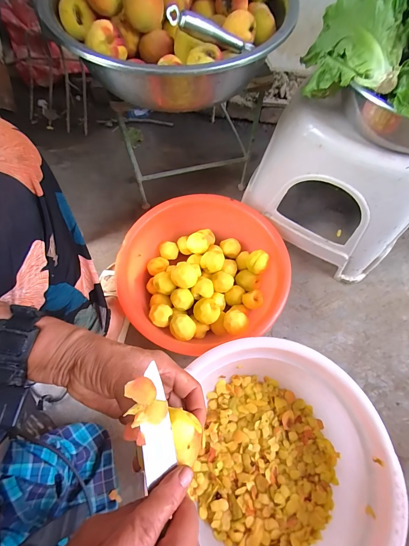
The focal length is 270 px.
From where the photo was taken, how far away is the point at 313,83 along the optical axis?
407 mm

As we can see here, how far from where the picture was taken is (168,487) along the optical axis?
0.634ft

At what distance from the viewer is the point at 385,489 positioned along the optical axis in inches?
15.96

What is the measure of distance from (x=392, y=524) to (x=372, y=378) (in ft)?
0.85

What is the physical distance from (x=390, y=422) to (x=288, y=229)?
0.45 meters

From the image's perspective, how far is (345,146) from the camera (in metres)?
0.45

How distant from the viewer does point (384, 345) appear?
2.039 ft

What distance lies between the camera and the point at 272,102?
0.84m

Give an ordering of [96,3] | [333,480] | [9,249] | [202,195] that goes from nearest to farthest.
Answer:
[9,249] < [96,3] < [333,480] < [202,195]

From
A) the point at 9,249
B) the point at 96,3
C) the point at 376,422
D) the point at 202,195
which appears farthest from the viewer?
the point at 202,195

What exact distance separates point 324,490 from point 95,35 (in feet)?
2.57

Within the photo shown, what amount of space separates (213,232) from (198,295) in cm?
18.6

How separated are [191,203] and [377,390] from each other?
573mm

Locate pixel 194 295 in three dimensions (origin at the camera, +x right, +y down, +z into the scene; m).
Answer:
(-0.021, 0.049, 0.591)

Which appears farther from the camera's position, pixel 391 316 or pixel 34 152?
pixel 391 316

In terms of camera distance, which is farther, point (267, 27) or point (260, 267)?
point (260, 267)

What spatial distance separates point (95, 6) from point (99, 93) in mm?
604

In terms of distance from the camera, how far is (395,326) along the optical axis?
638mm

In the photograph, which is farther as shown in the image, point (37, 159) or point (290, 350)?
point (290, 350)

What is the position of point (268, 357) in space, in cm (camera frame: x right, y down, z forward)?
(11.8, 15.5, 50.0)

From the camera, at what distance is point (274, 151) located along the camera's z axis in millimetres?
567

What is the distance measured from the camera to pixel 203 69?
0.34 m

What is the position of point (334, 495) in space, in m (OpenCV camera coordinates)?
(0.227, 0.388, 0.476)
